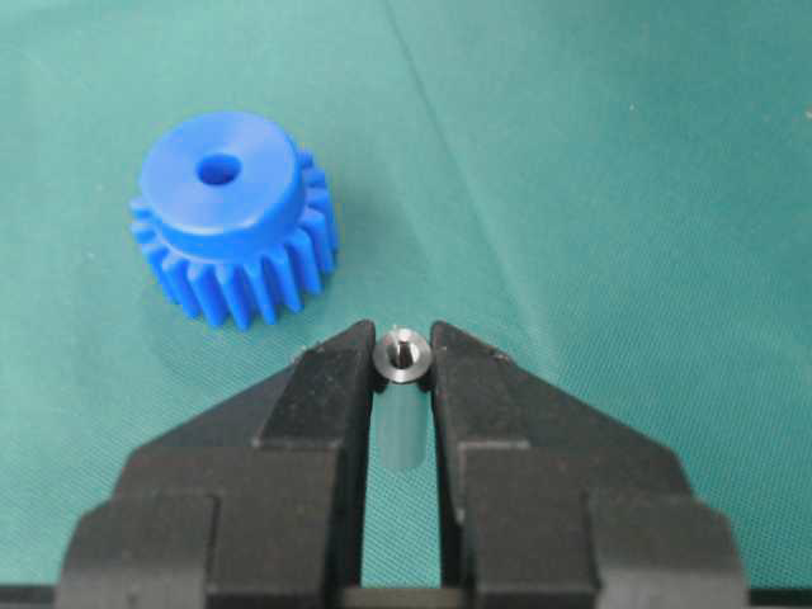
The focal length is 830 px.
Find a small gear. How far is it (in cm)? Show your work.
Pixel: (235, 231)
Edge pixels: (187, 121), (279, 306)
Span in pixels = √((279 - 187)² + (306 - 121)²) = 207 px
Real span ≈ 6.7 cm
Distance = focal length · real span / span in pixels = 830 · 6.7 / 207 = 26.9 cm
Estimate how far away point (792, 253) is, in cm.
28.2
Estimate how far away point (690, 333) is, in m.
0.268
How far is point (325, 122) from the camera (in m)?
0.322
